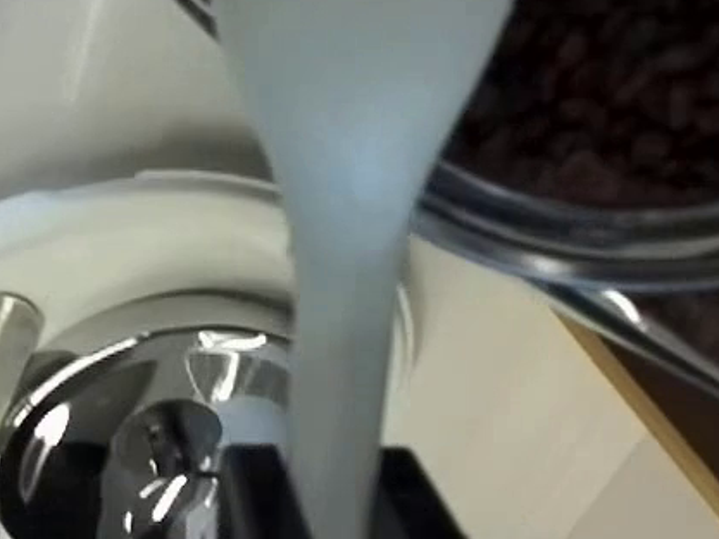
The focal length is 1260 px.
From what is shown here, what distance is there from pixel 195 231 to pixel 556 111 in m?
0.15

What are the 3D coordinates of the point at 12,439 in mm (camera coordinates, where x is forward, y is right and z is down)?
(390, -109, 54)

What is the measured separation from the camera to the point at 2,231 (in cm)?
33.4

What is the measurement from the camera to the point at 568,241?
19.5 centimetres

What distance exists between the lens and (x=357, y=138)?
0.14 metres

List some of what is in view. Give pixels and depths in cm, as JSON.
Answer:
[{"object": "white plastic spoon", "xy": [364, 7], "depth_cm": 14.4}]

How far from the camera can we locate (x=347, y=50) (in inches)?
5.68

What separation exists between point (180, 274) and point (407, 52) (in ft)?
0.85

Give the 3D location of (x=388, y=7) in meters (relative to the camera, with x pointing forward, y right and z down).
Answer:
(0.145, 0.002, -0.028)

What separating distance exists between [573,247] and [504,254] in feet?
0.03

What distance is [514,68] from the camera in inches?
9.94

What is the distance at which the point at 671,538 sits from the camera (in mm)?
574

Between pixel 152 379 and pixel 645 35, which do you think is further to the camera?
pixel 152 379

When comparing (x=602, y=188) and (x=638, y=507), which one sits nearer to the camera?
(x=602, y=188)

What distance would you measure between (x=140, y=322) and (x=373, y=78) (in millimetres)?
260

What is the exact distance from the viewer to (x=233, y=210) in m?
0.37

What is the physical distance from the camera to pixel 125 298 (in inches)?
15.54

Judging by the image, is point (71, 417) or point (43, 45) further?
point (71, 417)
